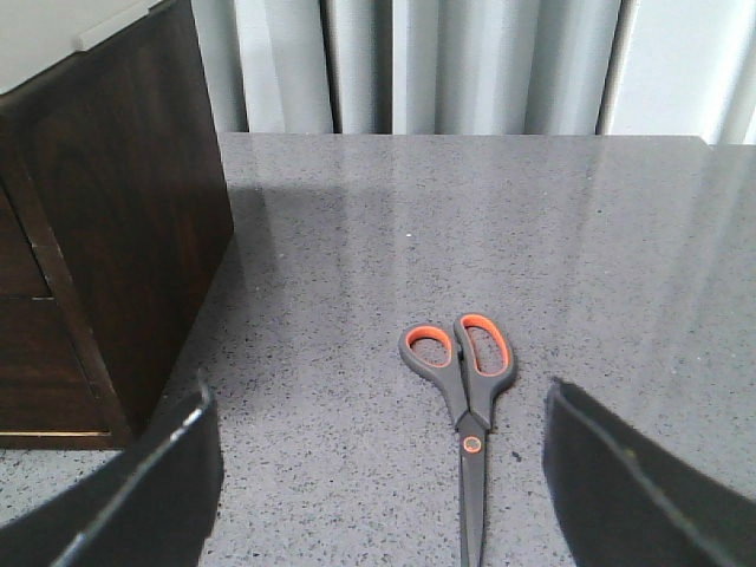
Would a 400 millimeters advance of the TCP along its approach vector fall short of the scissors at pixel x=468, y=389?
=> no
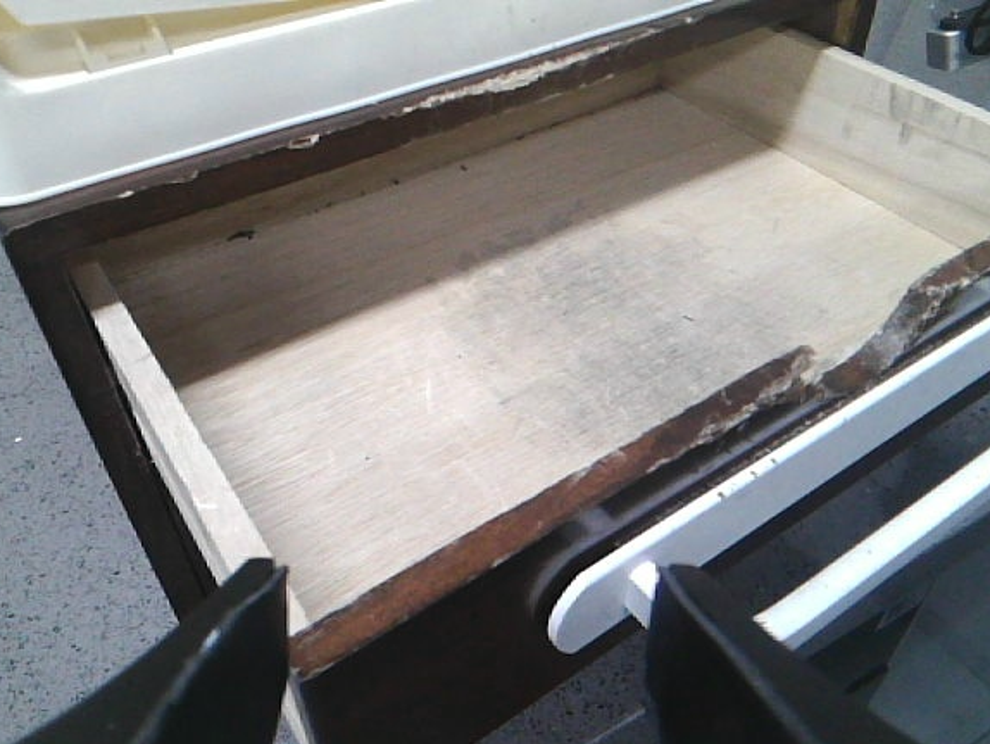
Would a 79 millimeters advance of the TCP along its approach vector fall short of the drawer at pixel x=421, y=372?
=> yes
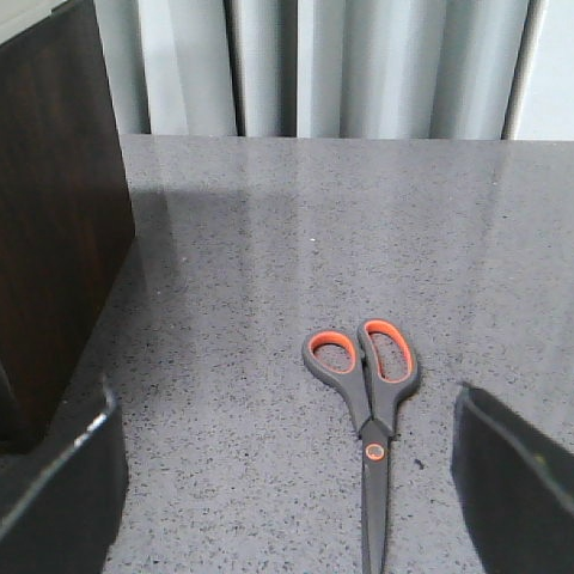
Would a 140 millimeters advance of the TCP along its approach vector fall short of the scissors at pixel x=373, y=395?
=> yes
